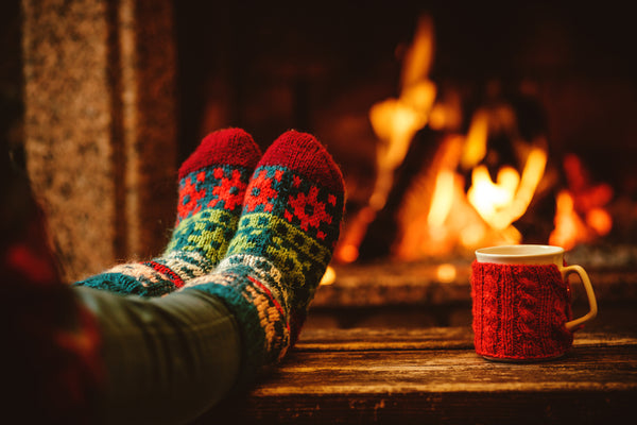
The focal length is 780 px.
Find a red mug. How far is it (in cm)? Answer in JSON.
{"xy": [524, 303], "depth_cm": 66.7}
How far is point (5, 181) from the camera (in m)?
0.496
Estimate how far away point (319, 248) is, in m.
0.820
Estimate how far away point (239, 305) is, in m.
0.644
